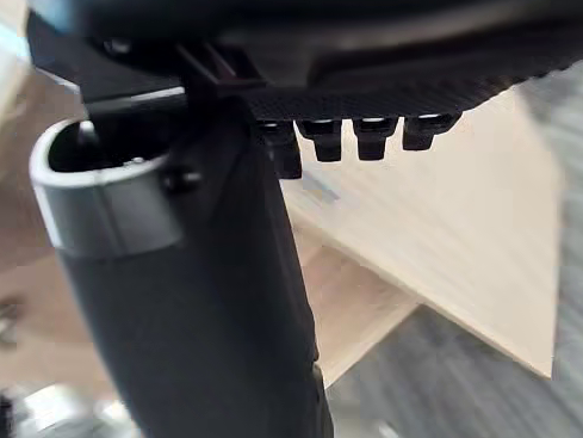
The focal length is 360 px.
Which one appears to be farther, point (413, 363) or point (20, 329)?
point (413, 363)

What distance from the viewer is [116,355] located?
0.206ft

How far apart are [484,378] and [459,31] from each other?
79.7 centimetres

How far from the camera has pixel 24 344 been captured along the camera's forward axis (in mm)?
626

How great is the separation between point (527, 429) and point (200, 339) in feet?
2.51

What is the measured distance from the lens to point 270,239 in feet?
0.22

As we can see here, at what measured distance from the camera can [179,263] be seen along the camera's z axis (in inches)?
2.22

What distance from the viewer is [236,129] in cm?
6.1

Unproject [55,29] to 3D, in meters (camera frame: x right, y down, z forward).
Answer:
(-0.031, -0.025, 0.050)

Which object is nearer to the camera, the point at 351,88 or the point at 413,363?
the point at 351,88

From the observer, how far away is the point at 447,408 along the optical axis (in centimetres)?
69.9

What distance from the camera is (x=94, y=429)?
331 mm

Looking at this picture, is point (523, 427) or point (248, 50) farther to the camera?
point (523, 427)

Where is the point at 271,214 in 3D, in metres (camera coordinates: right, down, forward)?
(-0.004, -0.001, 0.067)

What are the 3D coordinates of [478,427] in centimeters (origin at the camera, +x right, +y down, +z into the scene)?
(35.0, 39.1, 64.7)

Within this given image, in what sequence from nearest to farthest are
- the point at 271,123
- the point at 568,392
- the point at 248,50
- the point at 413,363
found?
1. the point at 248,50
2. the point at 271,123
3. the point at 568,392
4. the point at 413,363

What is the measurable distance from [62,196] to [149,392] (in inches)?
1.46

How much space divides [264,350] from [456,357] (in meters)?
0.79

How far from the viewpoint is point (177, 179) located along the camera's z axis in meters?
0.05

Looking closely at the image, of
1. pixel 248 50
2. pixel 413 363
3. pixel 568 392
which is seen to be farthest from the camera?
pixel 413 363

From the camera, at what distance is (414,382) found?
77.2cm

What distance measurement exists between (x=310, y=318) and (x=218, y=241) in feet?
0.13
